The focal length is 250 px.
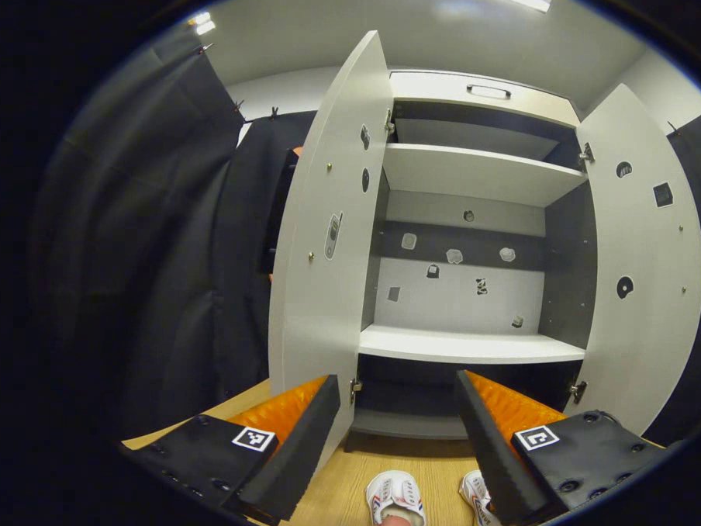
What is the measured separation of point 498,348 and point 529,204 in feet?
1.544

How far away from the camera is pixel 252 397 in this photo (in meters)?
0.594

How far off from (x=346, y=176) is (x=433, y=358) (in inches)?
13.06

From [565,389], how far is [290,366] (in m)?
0.530

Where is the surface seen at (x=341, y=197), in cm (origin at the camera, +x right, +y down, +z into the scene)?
(-1.1, -7.9, 25.8)

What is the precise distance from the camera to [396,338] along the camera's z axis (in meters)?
0.474

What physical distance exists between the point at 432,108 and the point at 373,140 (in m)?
0.283

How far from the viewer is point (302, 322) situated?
0.199m

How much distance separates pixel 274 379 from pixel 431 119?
66.4 centimetres

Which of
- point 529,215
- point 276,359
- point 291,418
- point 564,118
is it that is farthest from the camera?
point 529,215

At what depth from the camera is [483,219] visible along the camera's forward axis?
0.583 m

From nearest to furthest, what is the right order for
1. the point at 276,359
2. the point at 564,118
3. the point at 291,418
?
the point at 291,418, the point at 276,359, the point at 564,118

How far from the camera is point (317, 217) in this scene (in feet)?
0.680

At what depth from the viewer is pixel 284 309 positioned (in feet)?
0.559

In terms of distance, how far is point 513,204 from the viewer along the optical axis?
55.9 cm

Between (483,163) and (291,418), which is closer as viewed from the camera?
(291,418)

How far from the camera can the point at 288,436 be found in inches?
3.20

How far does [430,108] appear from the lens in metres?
0.465

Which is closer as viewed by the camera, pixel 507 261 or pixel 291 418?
pixel 291 418

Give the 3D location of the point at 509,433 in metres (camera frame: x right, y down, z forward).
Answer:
(0.063, 0.084, 0.065)

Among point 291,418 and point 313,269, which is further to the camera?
point 313,269

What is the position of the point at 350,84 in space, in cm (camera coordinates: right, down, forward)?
(-1.2, -22.6, 21.1)

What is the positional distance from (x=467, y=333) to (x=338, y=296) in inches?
17.66
